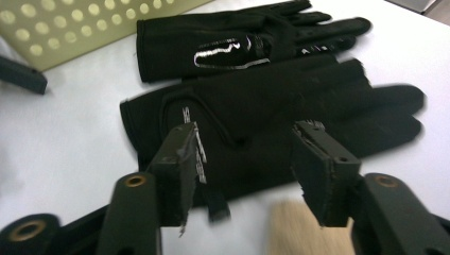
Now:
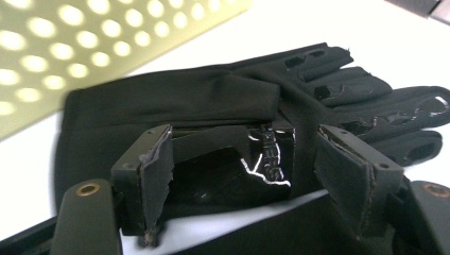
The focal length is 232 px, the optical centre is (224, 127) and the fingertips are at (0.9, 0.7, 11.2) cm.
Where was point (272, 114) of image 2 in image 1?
[260, 25]
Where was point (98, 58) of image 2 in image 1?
[156, 2]
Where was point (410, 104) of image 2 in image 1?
[340, 24]
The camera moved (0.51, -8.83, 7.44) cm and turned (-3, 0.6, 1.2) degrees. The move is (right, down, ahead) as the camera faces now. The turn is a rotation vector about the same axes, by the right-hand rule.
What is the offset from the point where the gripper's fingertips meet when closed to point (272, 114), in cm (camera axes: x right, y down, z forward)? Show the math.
In image 1: (260, 25)
Lens distortion: small
Without the rotation = (260, 25) rotated by (3, -0.6, -1.2) degrees = (256, 10)
Parallax in y = 10 - 114 = -104 px
Pixels from centre = 10 - 127 = -117 px
Depth = (focal length * move down - pixels from centre * move ahead) / parallax = (232 * (-8.83) - (-117) * 7.44) / (-104) = (-2048.56 - (-870.48)) / (-104) = -1178.08 / (-104) = 11.3 cm
Right of the camera = (x - centre x) * depth / focal length = (272 - 224) * 11.3 / 232 = 2.3 cm
Down from the camera = (y - centre y) * depth / focal length = (114 - 127) * 11.3 / 232 = -0.6 cm
Offset = (right, down, depth) - fingertips = (2.3, -0.6, 11.3) - (0.9, 0.7, 11.2) = (1.4, -1.3, 0.1) cm
Between the fingers? maybe
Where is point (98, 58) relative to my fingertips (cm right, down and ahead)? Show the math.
In image 1: (156, 2)
Lens distortion: small
Without the rotation = (156, 2) rotated by (3, -0.6, -1.2) degrees = (148, -13)
Parallax in y = -13 - 58 = -71 px
Pixels from centre = -13 - 127 = -140 px
Depth = (focal length * move down - pixels from centre * move ahead) / parallax = (232 * (-8.83) - (-140) * 7.44) / (-71) = (-2048.56 - (-1041.6)) / (-71) = -1006.96 / (-71) = 14.2 cm
Right of the camera = (x - centre x) * depth / focal length = (98 - 224) * 14.2 / 232 = -7.7 cm
Down from the camera = (y - centre y) * depth / focal length = (58 - 127) * 14.2 / 232 = -4.2 cm
Offset = (right, down, depth) - fingertips = (-7.7, -4.2, 14.2) - (0.9, 0.7, 11.2) = (-8.6, -4.9, 3.0) cm
Between the fingers? no
